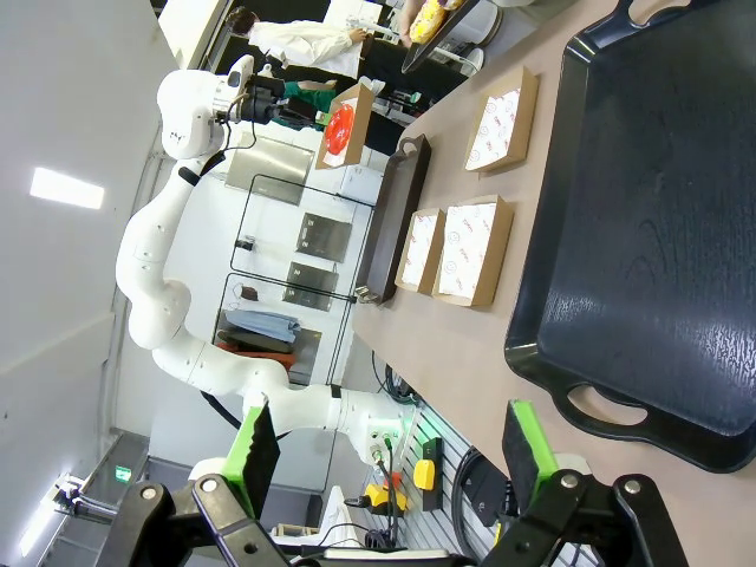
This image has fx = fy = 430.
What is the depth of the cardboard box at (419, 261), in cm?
74.2
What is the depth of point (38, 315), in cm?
210.7
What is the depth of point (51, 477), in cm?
239.5
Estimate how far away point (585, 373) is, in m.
0.331
